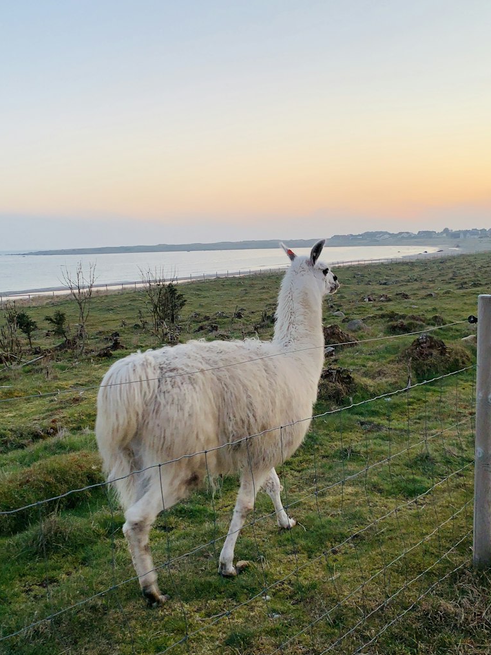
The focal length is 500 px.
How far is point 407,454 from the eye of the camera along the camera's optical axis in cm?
701

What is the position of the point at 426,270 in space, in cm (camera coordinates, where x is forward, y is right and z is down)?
(5393, 1887, -588)

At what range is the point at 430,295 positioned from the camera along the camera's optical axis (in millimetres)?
26136

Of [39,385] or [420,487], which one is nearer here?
[420,487]

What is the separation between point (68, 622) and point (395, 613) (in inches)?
99.5

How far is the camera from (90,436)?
7.98 metres

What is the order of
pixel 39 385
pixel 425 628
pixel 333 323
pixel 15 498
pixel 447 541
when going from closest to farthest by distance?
pixel 425 628 < pixel 447 541 < pixel 15 498 < pixel 39 385 < pixel 333 323

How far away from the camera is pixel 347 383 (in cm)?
984

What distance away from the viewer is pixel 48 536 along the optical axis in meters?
4.95

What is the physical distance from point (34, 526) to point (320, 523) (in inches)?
122

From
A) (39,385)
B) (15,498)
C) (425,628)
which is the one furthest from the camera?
(39,385)

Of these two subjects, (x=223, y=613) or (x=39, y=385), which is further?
(x=39, y=385)

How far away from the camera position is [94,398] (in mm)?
10628

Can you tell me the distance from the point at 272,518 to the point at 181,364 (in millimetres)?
2344

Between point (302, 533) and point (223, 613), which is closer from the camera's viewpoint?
point (223, 613)

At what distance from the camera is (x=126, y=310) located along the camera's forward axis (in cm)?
2896

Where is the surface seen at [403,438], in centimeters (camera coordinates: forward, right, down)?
(777, 241, 170)

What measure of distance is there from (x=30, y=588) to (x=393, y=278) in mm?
42617

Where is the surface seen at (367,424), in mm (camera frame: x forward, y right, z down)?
(8498, 2037, 1641)

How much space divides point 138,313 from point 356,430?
17847mm

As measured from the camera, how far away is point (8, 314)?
17.6 metres

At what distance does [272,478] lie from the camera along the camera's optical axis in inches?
213

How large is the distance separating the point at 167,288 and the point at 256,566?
51.3 feet
